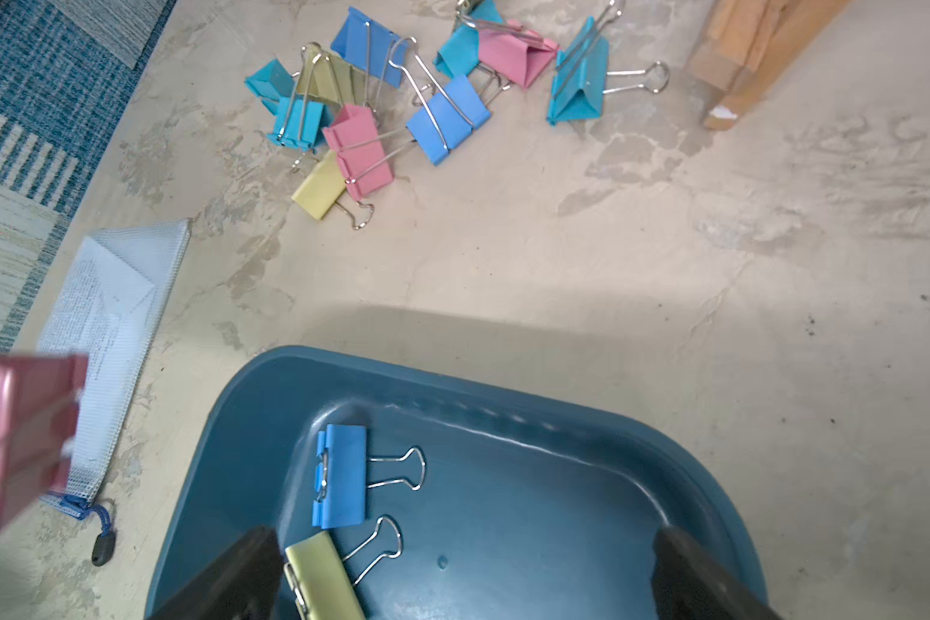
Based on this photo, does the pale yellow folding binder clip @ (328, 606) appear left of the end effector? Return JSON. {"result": true}
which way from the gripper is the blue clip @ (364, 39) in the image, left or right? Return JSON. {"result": "left"}
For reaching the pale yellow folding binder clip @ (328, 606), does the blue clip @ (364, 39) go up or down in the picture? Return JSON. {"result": "down"}
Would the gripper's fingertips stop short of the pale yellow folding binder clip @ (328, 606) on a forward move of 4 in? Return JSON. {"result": false}
